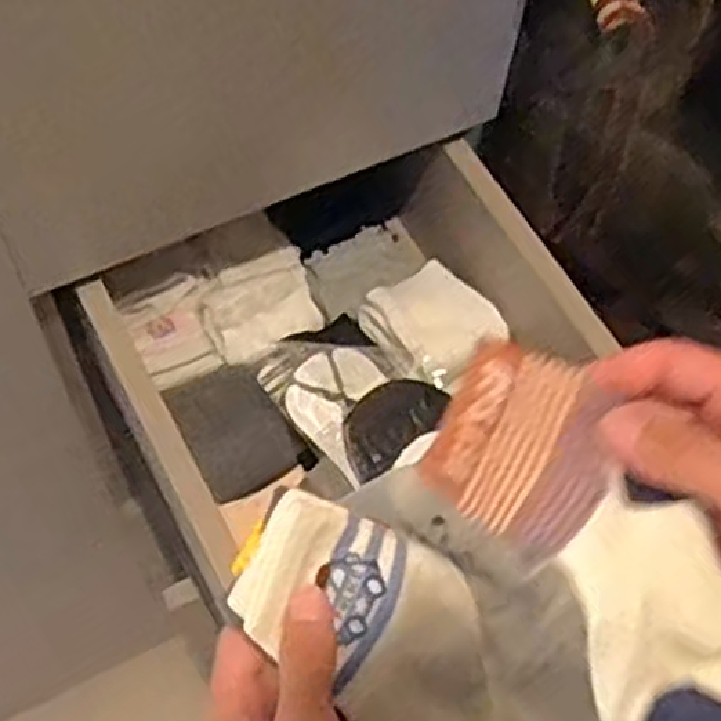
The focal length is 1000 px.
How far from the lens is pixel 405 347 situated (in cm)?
76.0

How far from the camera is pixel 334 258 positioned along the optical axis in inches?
31.85

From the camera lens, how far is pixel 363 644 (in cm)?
41.8

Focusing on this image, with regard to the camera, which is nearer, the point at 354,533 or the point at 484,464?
the point at 484,464

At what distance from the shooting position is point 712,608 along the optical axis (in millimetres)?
360

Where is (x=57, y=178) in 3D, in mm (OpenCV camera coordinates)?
(-254, -152, 835)

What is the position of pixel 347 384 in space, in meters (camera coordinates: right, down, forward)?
(-0.009, 0.016, 0.666)

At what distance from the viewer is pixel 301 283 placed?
2.580 ft

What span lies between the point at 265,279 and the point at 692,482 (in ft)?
1.682

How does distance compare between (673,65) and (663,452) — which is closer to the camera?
(663,452)

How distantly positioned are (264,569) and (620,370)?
0.161m

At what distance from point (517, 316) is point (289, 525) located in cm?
40.8

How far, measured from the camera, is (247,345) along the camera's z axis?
2.497 feet

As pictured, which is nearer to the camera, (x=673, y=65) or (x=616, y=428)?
(x=616, y=428)

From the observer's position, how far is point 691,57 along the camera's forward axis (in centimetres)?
107.1

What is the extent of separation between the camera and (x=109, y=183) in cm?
84.9

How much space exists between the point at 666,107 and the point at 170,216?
55.5 cm

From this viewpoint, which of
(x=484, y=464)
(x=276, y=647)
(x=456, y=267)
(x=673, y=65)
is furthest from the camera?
(x=673, y=65)

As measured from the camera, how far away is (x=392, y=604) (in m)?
0.422

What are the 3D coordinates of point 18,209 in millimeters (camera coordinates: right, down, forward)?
(-287, -127, 836)

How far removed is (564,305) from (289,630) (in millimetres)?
384

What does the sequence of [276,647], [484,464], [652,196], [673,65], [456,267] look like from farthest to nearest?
[652,196] > [673,65] > [456,267] > [276,647] > [484,464]

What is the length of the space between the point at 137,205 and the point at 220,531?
0.367 meters
